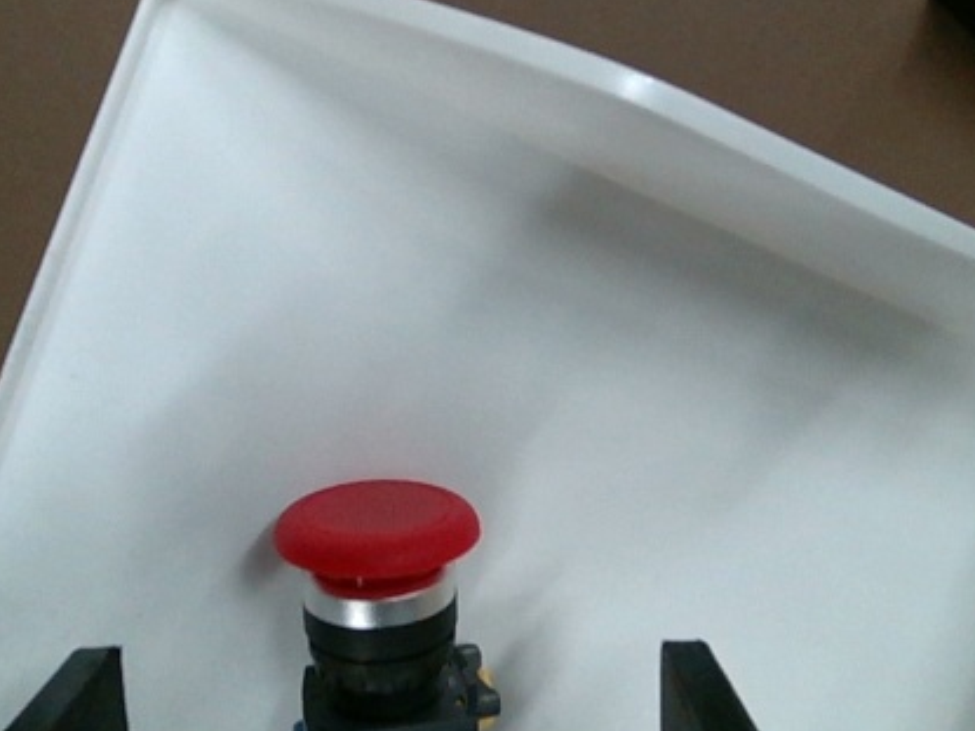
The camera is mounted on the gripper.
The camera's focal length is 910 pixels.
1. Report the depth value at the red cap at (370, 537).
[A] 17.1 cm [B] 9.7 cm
[A] 17.1 cm
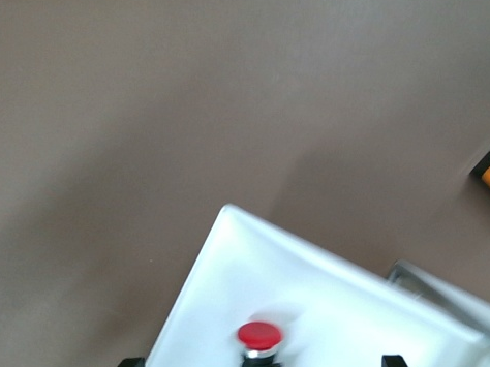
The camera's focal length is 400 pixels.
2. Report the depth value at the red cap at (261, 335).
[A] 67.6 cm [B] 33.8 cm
[B] 33.8 cm
